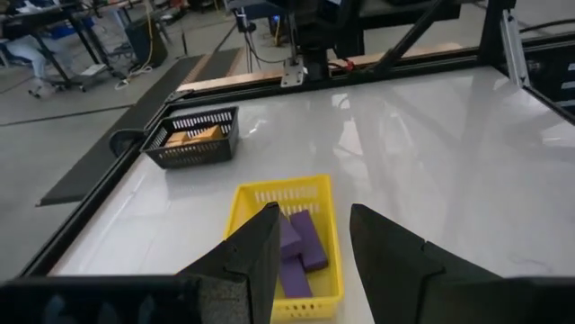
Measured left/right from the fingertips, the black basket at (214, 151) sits 147 millimeters left.
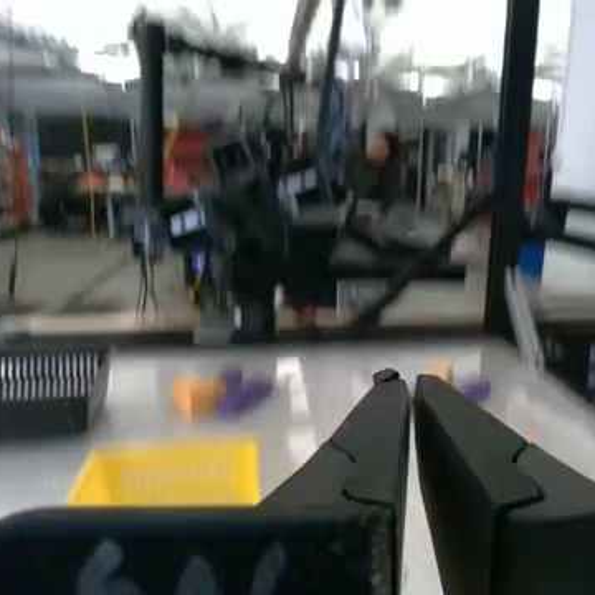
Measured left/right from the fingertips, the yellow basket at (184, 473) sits 147 millimeters left.
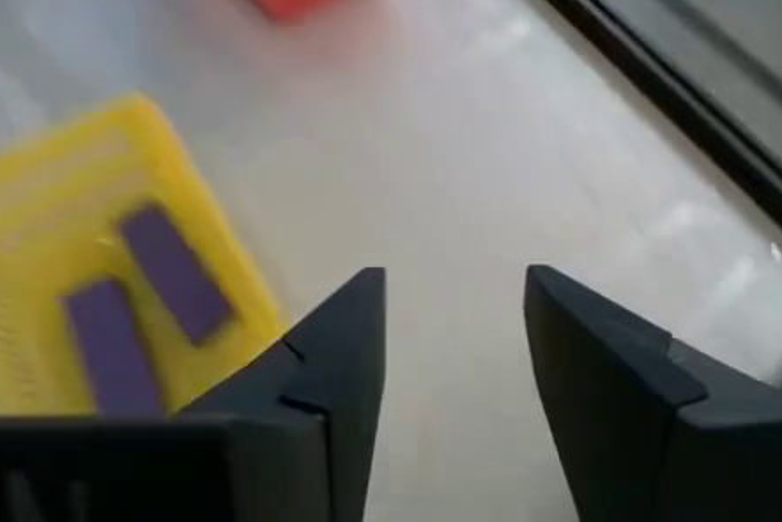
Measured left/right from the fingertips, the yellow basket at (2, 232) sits 203 millimeters left.
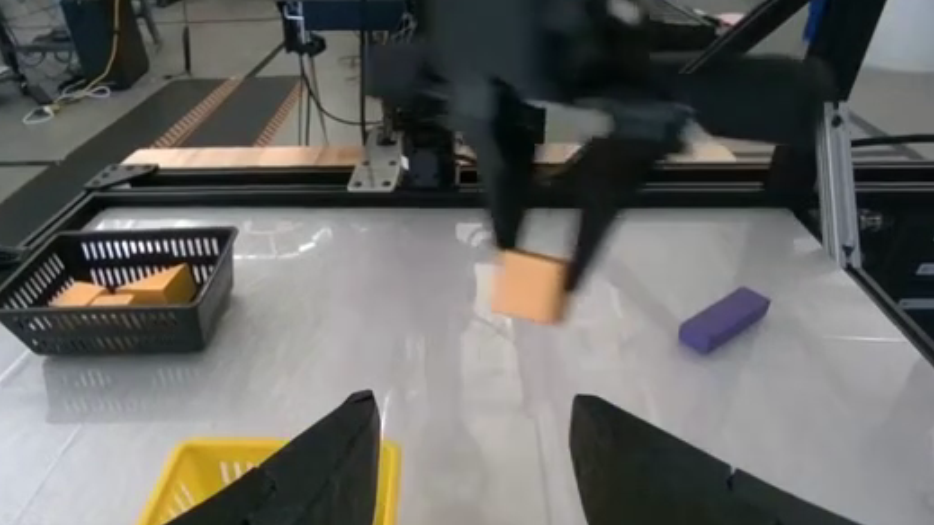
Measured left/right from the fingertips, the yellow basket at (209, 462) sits 125 millimeters left.
